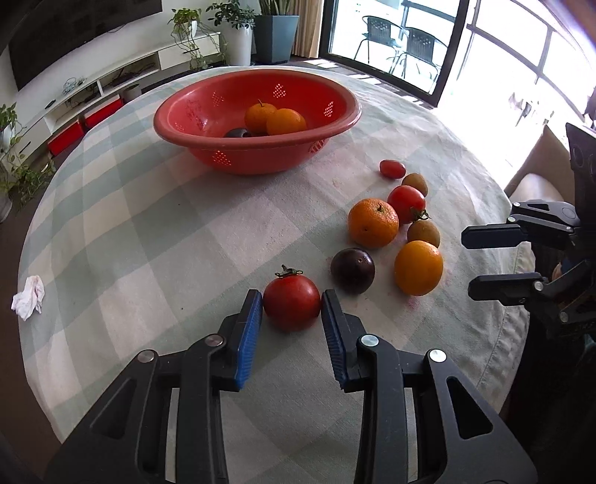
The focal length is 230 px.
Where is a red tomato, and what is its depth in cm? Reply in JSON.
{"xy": [290, 298], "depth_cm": 10.7}
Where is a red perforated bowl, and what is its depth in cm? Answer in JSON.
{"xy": [195, 118], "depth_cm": 21.8}
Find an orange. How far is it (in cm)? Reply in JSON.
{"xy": [419, 261], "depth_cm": 12.8}
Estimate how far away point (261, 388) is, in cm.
11.0
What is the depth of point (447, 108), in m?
1.567
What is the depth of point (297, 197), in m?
0.189
